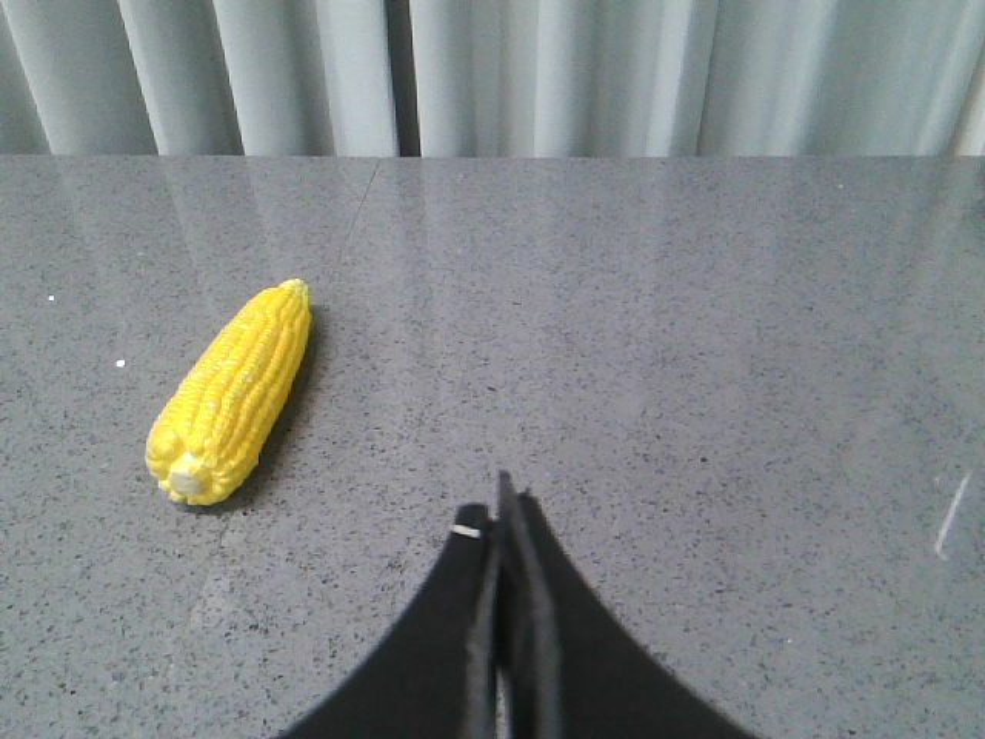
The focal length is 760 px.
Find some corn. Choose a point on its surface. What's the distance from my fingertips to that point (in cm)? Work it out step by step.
Where the fingertips would meet: pixel (507, 559), depth ≈ 11.7 cm
Corn: pixel (210, 431), depth ≈ 35.2 cm
Ahead = object depth - fingertip depth = 35.2 - 11.7 = 23.5 cm
Right of the fingertips ≈ -13.1 cm
Down from the fingertips ≈ 0.5 cm
Distance = √(ahead² + right² + down²) = √(23.5² + (-13.1)² + 0.5²) = 26.9 cm
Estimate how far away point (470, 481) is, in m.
0.387
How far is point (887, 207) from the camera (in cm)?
63.8
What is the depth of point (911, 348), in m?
0.474
